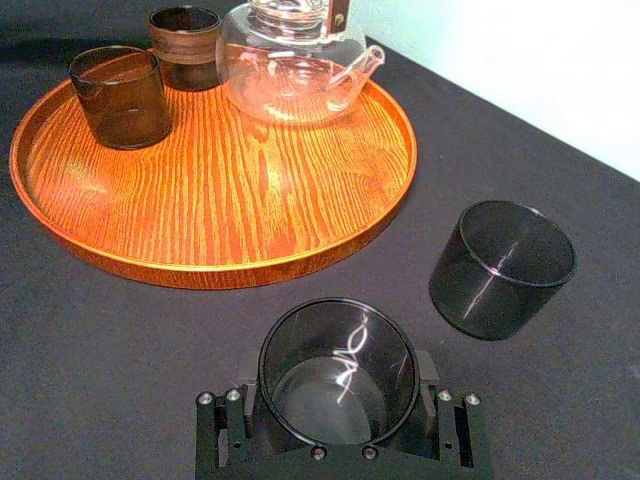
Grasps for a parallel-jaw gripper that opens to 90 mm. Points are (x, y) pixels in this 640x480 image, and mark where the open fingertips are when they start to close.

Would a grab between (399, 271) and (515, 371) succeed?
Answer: No

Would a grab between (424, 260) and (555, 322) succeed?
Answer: Yes

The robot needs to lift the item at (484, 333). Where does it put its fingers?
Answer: [[432, 234], [565, 313]]

